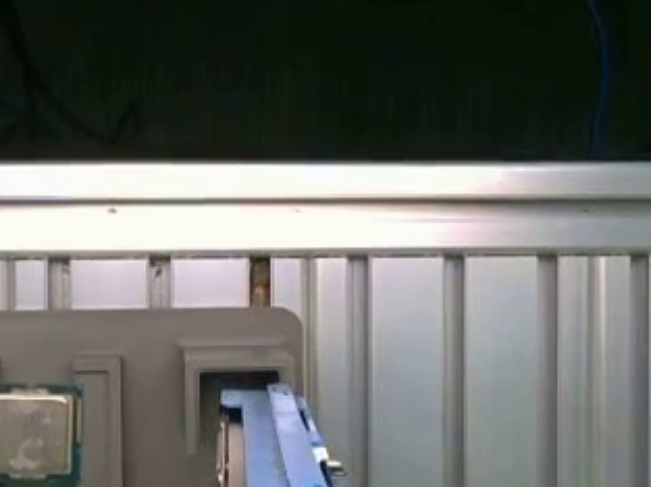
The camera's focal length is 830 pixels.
**Estimate how far the grey fixture tray at (136, 350) lies from the point at (500, 3) in the physical scene.**
Approximately 105.6 centimetres.

**I want the one farther from the camera, the point at (204, 30) or the point at (566, 436).**
The point at (204, 30).

**What distance separates the grey fixture tray at (136, 350) from the camera?**
Approximately 31.0 centimetres.

